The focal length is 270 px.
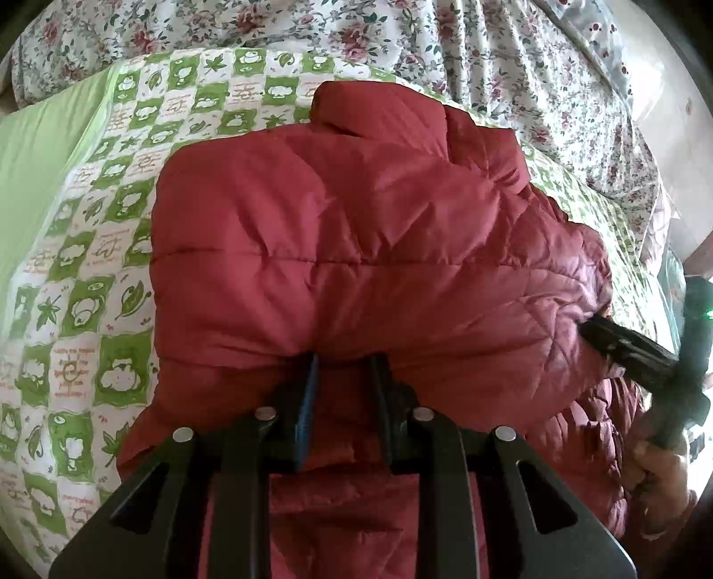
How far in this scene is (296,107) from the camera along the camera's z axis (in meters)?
0.253

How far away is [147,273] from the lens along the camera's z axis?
148mm

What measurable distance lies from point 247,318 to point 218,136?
222mm

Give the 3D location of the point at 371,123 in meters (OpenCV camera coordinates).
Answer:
(0.022, -0.131, 0.185)

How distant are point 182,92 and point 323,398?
342mm

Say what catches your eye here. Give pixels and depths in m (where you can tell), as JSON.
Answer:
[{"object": "dark red quilted puffer jacket", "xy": [357, 232], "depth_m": 0.111}, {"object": "green-and-white checked quilt", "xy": [89, 250]}, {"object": "rumpled rose-patterned floral sheet", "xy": [490, 58]}]

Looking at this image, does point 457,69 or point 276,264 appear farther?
point 457,69

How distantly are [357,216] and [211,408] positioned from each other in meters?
0.096

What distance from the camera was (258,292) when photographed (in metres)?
0.099

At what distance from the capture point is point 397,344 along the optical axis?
11.3 cm

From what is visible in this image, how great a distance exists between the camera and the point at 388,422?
77mm

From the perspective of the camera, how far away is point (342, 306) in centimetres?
10.9

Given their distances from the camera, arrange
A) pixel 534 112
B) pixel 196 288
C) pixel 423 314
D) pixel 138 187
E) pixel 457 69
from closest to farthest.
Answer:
pixel 196 288 → pixel 423 314 → pixel 138 187 → pixel 457 69 → pixel 534 112

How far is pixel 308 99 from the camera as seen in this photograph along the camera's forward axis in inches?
10.08

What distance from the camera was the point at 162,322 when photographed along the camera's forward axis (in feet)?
0.305

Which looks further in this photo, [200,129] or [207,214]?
[200,129]

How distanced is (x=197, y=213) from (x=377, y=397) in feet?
0.316

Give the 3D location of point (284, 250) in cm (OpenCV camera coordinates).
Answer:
(-2.3, -1.6, 10.4)
